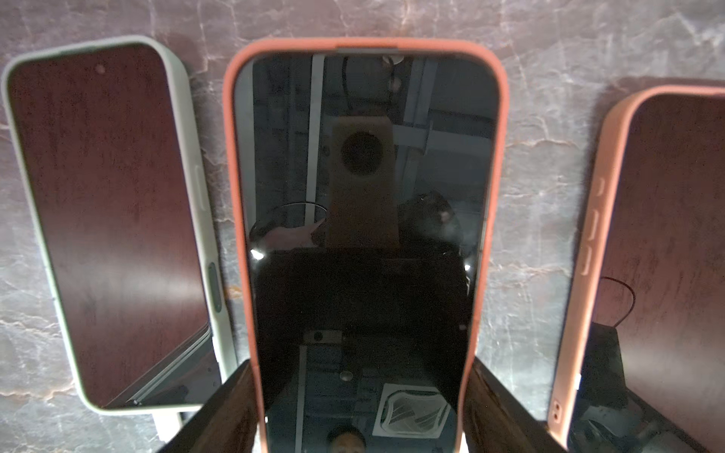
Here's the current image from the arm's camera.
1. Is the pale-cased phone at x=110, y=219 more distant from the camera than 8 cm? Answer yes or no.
yes
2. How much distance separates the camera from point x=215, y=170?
11.4 cm
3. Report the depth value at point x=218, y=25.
10.8 cm
